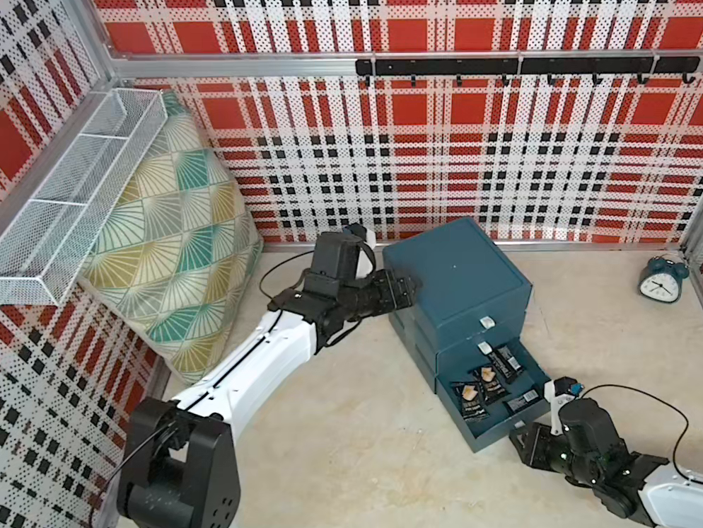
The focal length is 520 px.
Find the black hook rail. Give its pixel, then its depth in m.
(597, 66), 0.903 m
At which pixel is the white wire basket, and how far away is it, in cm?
(46, 248), 70.8 cm
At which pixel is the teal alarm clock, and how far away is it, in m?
(663, 278), 1.093 m
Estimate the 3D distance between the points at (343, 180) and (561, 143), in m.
0.48
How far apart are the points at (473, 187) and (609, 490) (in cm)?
72.9
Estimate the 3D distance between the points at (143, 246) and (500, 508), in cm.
71.5
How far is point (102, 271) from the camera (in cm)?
78.4
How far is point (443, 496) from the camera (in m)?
0.87
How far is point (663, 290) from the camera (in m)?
1.11
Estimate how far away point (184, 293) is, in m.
0.91
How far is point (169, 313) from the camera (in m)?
0.89
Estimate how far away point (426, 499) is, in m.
0.86
